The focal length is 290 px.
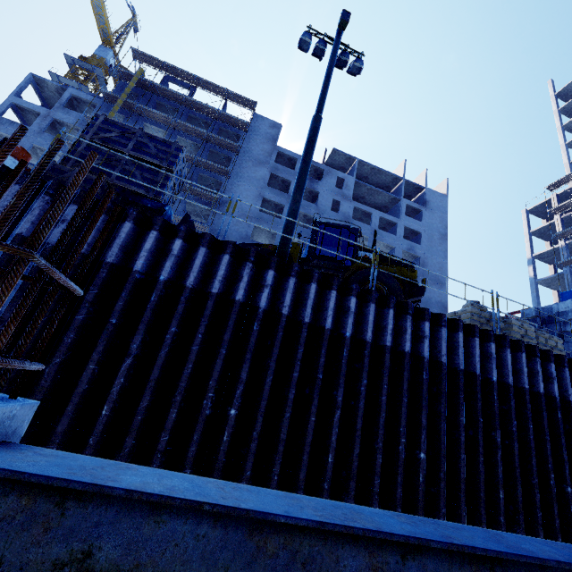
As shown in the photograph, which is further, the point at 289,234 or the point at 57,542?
the point at 289,234

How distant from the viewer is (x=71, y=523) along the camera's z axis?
1062mm

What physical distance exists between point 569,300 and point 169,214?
14.3 meters

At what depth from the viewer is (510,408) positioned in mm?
6855

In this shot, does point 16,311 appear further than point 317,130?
No

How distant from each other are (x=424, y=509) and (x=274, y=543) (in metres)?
6.12

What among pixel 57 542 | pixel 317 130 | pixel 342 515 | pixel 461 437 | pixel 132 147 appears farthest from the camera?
pixel 317 130

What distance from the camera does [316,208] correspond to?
122ft

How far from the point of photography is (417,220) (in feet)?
144

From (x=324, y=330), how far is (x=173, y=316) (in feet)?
10.0

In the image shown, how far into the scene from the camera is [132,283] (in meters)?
5.33

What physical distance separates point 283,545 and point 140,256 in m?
5.41

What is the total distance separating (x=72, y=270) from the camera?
5117 millimetres

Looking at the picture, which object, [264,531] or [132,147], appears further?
[132,147]

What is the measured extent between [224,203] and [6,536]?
34825 millimetres

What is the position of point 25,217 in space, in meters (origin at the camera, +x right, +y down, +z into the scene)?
(-4.75, -1.25, 5.22)

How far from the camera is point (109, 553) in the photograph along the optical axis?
107 centimetres

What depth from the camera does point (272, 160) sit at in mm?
37594

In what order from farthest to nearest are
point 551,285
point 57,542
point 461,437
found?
point 551,285 > point 461,437 > point 57,542

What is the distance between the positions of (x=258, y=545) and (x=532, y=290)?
1966 inches

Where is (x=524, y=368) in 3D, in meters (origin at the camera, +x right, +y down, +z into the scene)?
(6.12, 2.12, 7.35)

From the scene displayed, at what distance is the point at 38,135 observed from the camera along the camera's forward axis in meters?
29.9

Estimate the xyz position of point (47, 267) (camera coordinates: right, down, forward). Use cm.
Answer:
(-100, -8, 120)
